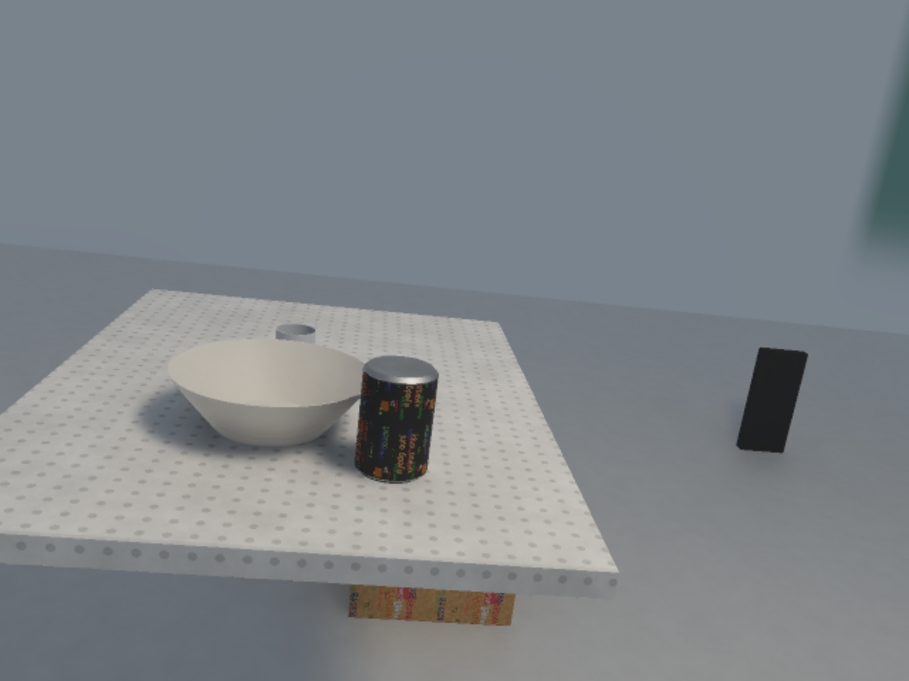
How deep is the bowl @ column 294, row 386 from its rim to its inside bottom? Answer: about 0.06 m
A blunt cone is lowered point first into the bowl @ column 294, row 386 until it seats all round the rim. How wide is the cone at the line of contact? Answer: about 0.21 m
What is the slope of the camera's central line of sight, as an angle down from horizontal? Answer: about 16°
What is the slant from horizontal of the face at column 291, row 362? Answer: about 53°
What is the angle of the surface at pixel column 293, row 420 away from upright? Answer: about 37°
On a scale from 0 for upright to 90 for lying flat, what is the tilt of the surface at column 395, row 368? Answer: about 90°
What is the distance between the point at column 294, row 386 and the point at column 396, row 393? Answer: about 0.24 m
